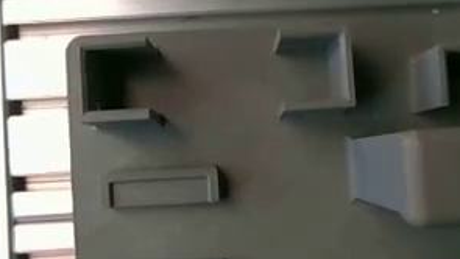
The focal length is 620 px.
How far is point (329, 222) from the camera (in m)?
0.315
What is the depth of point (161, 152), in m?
0.314
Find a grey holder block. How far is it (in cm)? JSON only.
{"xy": [438, 177], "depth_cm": 17.9}
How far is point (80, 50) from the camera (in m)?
0.278
